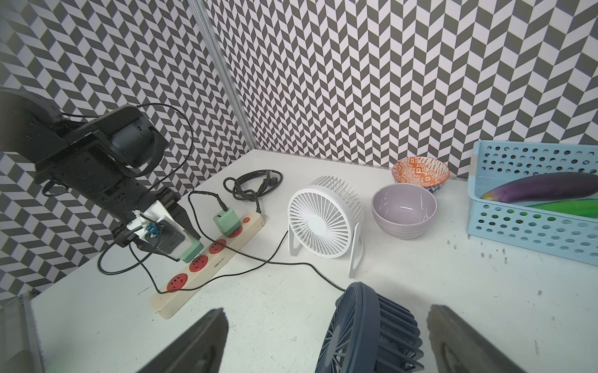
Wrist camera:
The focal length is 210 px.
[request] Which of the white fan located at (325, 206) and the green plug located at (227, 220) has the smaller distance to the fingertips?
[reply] white fan
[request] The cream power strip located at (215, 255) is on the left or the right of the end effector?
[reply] left
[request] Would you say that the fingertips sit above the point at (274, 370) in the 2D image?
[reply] yes
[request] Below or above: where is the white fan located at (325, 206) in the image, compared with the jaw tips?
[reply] above
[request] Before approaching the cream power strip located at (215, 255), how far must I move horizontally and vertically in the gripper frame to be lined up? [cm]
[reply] 20.1 left, then 20.6 down
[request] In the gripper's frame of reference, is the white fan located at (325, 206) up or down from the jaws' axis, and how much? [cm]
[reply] 7.1 down
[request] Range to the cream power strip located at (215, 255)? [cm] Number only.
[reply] 42.4
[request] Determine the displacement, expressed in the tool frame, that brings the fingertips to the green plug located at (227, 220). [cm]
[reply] 18.6 left, then 16.0 down, then 31.3 forward
